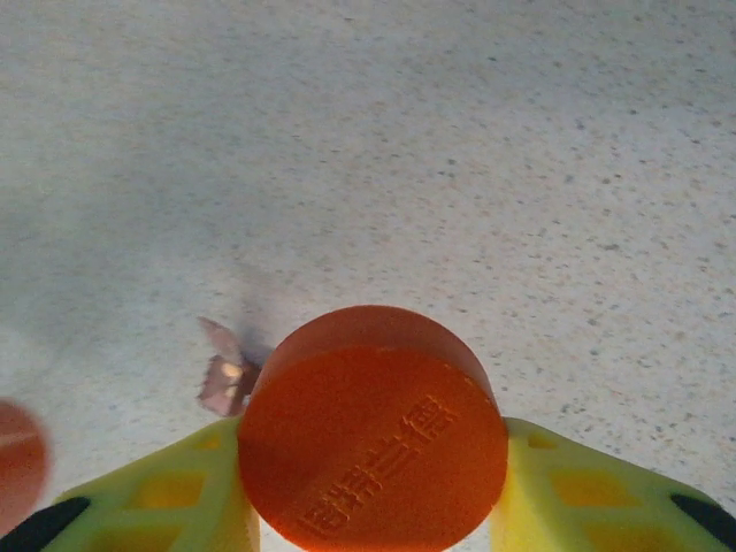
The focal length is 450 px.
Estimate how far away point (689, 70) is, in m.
0.248
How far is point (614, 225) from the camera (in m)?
0.256
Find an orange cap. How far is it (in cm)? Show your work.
Location: (374, 439)
Opposite edges: (239, 428), (505, 428)
Apparent size = 505 − 239 = 266 px
Physical size ≈ 4.7 cm
Depth = focal length × physical size ÷ apparent size = 450 × 4.7 ÷ 266 = 8.0 cm
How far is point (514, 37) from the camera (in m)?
0.282
